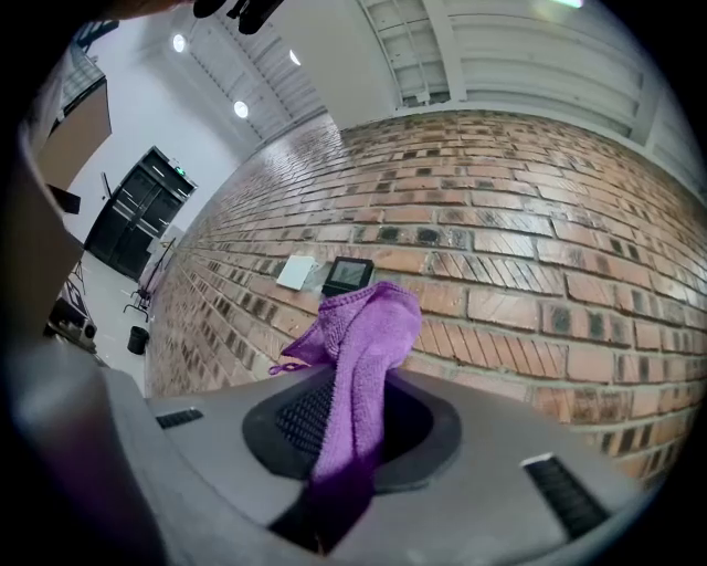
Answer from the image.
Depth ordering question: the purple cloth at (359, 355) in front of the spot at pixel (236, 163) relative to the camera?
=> yes
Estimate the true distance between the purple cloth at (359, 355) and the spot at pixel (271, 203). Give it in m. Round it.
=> approx. 0.88 m
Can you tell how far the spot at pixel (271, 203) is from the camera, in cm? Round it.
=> approx. 74 cm
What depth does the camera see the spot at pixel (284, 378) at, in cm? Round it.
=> approx. 7 cm
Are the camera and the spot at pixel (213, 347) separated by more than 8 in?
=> yes
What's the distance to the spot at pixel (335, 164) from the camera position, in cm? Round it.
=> approx. 65 cm
